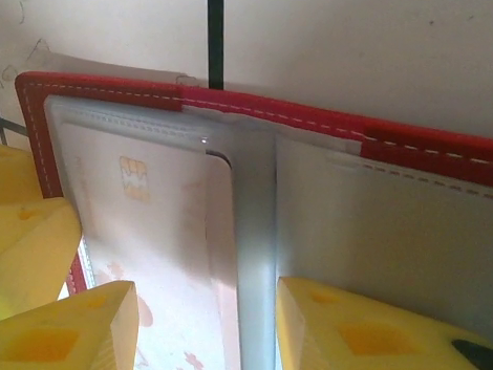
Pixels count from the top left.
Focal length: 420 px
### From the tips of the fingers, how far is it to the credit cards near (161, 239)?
approx. 0.8 inches

